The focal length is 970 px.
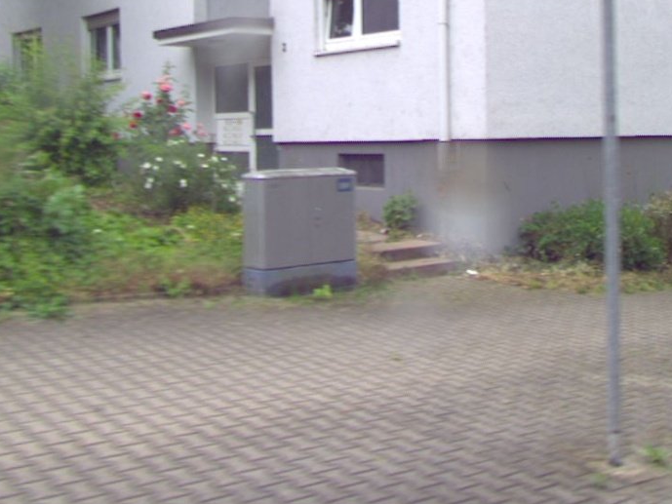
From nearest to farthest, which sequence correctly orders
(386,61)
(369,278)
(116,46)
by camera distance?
(369,278) < (386,61) < (116,46)

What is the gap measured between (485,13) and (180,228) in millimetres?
4170

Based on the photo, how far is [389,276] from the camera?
1006 centimetres

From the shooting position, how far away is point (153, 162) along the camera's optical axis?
10.8m

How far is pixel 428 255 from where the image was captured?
1075cm

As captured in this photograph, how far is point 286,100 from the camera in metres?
13.9

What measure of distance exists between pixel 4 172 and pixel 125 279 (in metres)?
1.57

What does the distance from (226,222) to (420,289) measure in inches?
81.3

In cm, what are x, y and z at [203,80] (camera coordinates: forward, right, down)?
(1585, -220, -273)

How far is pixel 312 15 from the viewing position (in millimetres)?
13235

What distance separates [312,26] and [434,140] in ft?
9.00

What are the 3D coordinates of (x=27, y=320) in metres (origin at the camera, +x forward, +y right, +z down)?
(7.17, -2.26, 0.48)

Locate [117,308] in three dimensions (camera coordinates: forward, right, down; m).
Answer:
(7.72, -1.73, 0.42)

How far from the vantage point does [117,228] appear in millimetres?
9485

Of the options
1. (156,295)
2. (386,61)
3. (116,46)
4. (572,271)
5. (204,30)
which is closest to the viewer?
(156,295)

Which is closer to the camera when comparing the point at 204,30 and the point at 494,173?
the point at 494,173

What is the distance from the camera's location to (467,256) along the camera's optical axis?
1089 cm

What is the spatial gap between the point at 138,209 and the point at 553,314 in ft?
16.6

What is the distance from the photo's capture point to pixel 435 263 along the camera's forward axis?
34.9ft

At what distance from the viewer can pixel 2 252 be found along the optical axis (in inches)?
319

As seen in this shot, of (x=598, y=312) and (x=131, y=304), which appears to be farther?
(x=598, y=312)

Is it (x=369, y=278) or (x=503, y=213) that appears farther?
(x=503, y=213)

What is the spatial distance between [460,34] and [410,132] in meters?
1.41
